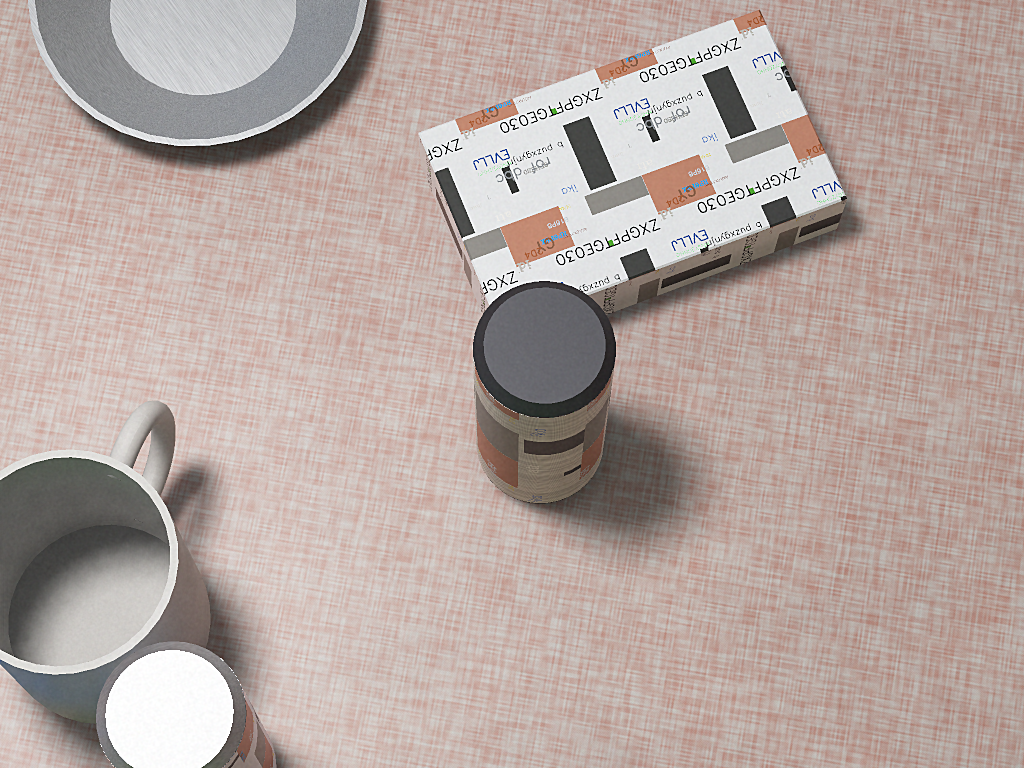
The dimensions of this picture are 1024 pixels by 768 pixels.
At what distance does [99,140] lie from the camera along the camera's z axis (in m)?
1.104

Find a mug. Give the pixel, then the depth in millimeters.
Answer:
(93, 565), 1044 millimeters

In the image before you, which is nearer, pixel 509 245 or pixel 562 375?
pixel 562 375

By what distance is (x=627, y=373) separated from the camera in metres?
1.073

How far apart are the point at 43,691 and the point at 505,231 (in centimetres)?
26.5

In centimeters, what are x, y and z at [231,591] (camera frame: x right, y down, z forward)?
(-11.5, 8.5, 104.5)

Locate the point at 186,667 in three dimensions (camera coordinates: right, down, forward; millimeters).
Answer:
(-115, 100, 900)

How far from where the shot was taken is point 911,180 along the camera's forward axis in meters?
1.099

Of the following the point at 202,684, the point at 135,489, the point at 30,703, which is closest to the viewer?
the point at 202,684

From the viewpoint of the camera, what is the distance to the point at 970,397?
1.070 m

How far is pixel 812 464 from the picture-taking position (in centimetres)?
106.2

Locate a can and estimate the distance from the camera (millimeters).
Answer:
(542, 390), 931 millimeters

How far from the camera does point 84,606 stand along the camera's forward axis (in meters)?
1.039

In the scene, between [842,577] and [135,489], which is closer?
[135,489]

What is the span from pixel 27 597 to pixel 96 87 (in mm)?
222

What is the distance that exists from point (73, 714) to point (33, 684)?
0.183 feet

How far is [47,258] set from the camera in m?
1.088

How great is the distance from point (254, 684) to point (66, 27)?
29.9 centimetres

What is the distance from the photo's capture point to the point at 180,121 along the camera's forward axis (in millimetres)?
1090
